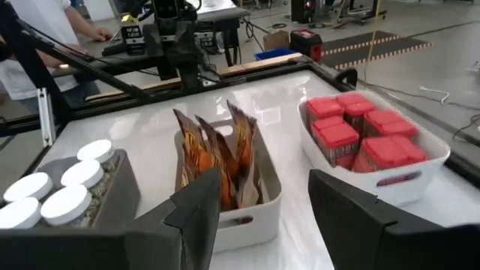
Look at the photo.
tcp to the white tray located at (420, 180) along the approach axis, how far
6.8 in.
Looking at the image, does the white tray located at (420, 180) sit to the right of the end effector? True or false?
True.
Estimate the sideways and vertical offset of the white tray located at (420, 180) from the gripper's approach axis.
Right: 8.4 in / down: 4.1 in.
